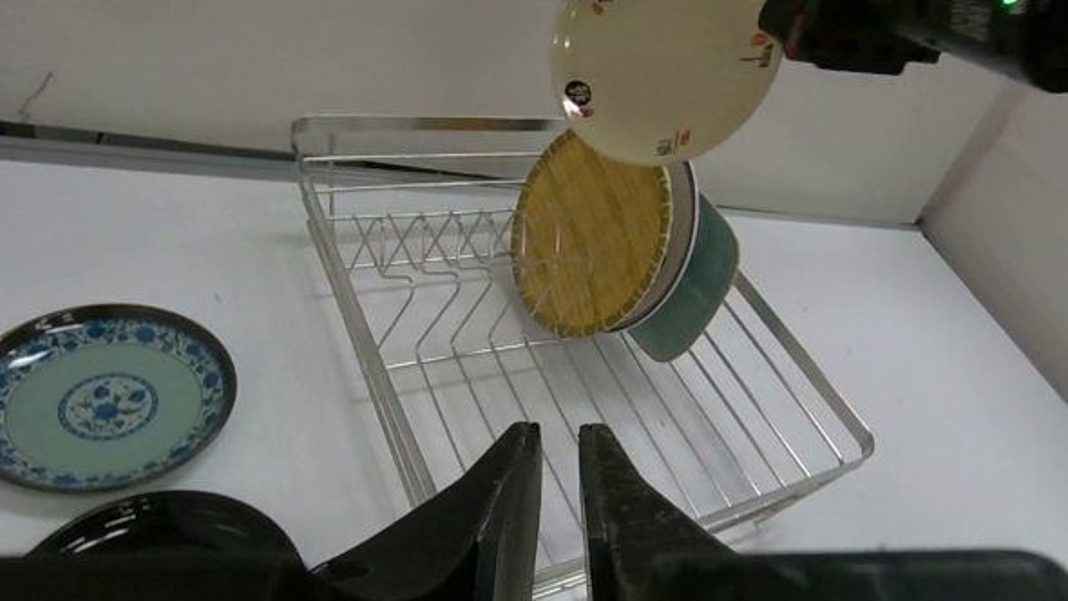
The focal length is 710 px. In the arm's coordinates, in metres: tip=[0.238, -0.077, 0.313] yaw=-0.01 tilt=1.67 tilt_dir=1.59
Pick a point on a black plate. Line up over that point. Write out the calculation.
Black plate: pixel (154, 520)
Spot straight below the gripper: below the image
Gap right in the image ≈ -0.160 m
Gap up in the image ≈ 0.120 m
Image right, in the arm's axes = (cos(yaw), sin(yaw)) = (cos(-0.01), sin(-0.01)) = (1.000, -0.010)
Image up, in the arm's axes = (-sin(yaw), cos(yaw)) = (0.010, 1.000)
Move = gap right × image right + gap up × image up = -0.160 × (1.000, -0.010) + 0.120 × (0.010, 1.000) = (-0.159, 0.122) m
Goal = tip + move = (0.238, -0.077) + (-0.159, 0.122) = (0.079, 0.045) m
Distance to move = √((-0.159)² + 0.122²) = 0.200 m
Lined up before moving (within 0.02 m)? 0.200 ≥ 0.02, so no
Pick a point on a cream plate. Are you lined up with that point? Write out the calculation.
Cream plate: pixel (665, 66)
Spot straight below the gripper: below the image
Gap right in the image ≈ 0.073 m
Gap up in the image ≈ 0.340 m
Image right, in the arm's axes = (cos(yaw), sin(yaw)) = (cos(-0.01), sin(-0.01)) = (1.000, -0.010)
Image up, in the arm's axes = (-sin(yaw), cos(yaw)) = (0.010, 1.000)
Move = gap right × image right + gap up × image up = 0.073 × (1.000, -0.010) + 0.340 × (0.010, 1.000) = (0.076, 0.339) m
Goal = tip + move = (0.238, -0.077) + (0.076, 0.339) = (0.314, 0.262) m
Distance to move = √(0.076² + 0.339²) = 0.347 m
Lined up (within 0.02 m)? 0.347 ≥ 0.02, so no
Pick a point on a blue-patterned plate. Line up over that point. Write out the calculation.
Blue-patterned plate: pixel (114, 391)
Spot straight below the gripper: below the image
Gap right in the image ≈ -0.221 m
Gap up in the image ≈ 0.211 m
Image right, in the arm's axes = (cos(yaw), sin(yaw)) = (cos(-0.01), sin(-0.01)) = (1.000, -0.010)
Image up, in the arm's axes = (-sin(yaw), cos(yaw)) = (0.010, 1.000)
Move = gap right × image right + gap up × image up = -0.221 × (1.000, -0.010) + 0.211 × (0.010, 1.000) = (-0.219, 0.213) m
Goal = tip + move = (0.238, -0.077) + (-0.219, 0.213) = (0.019, 0.136) m
Distance to move = √((-0.219)² + 0.213²) = 0.305 m
Lined up before moving (within 0.02 m)? 0.305 ≥ 0.02, so no
